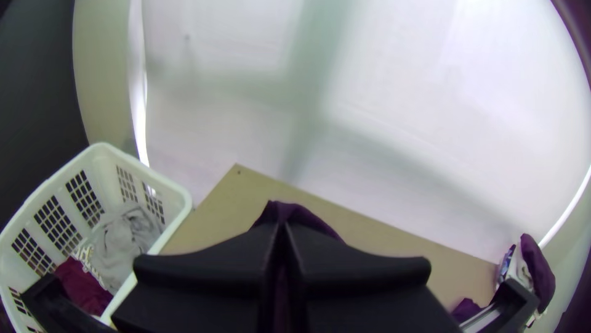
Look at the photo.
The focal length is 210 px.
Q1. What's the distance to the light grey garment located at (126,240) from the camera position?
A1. 40.1 cm

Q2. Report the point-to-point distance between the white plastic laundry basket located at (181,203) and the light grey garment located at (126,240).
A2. 19.5 cm

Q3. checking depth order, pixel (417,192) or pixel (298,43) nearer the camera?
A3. pixel (298,43)

